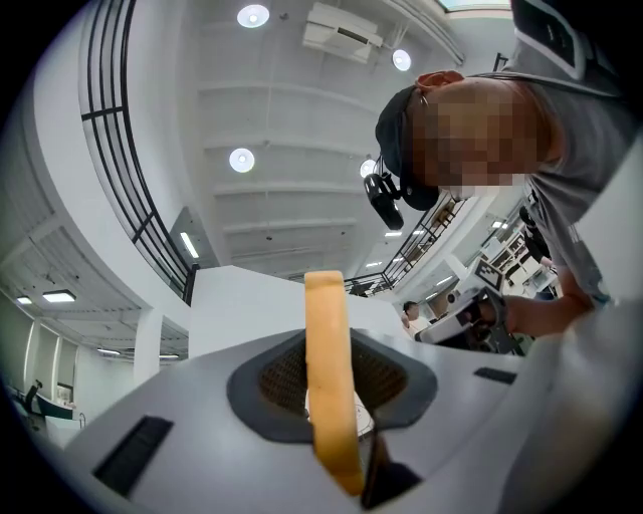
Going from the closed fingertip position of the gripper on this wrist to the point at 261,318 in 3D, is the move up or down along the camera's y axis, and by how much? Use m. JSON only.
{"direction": "down", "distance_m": 1.051}

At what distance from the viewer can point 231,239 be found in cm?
534.4

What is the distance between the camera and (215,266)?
14.767 feet

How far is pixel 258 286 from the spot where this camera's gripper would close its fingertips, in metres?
3.056

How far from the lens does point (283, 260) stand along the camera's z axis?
23.255ft

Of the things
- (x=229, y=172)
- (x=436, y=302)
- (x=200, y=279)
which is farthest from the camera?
(x=436, y=302)

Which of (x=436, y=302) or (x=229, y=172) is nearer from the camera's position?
(x=229, y=172)

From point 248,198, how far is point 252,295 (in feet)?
11.324

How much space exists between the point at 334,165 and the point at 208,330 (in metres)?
5.568

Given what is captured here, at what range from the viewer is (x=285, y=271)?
25.297 feet

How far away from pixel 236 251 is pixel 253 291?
12.949ft

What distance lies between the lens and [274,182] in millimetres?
4505

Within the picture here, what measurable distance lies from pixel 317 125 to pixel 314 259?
18.914ft

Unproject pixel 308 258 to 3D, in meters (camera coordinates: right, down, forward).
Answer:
(-0.782, 0.117, 7.560)

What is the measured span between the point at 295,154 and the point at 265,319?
451.4 cm

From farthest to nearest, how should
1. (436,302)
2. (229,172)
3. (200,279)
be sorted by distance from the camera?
(436,302) > (229,172) > (200,279)

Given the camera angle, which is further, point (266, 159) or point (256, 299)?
point (266, 159)

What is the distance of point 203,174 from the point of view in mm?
3091

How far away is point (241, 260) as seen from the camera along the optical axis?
622.8cm

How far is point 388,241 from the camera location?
8088 millimetres

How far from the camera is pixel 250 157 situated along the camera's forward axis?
2.640m

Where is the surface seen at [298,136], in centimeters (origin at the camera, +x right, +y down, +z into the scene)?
(-72.9, -342.6, 362.3)

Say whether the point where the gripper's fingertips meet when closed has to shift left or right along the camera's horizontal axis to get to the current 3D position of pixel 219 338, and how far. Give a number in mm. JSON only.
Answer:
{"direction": "left", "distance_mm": 1743}

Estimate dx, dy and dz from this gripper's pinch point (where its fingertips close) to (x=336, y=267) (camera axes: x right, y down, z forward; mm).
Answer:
(666, 614, 8709)

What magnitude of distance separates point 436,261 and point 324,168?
15.065 feet

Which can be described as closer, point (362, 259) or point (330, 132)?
point (330, 132)

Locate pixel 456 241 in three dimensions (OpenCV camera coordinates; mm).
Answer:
(3447, -386, 3222)
